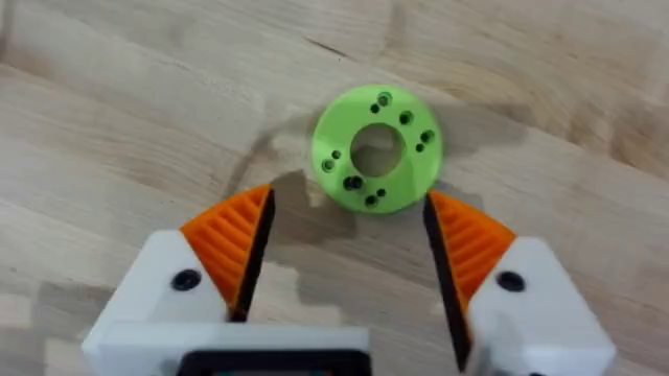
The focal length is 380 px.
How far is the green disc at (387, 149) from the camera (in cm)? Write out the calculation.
Actual size ≈ 8.6 cm
Edges: (312, 149), (441, 149)
Size in pixels = 441 - 312 = 129 px
Depth = focal length * actual size / size in pixels = 380 * 8.6 / 129 = 25.3 cm
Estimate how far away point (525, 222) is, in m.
0.281
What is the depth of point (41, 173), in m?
0.270
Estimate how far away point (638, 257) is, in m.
0.285
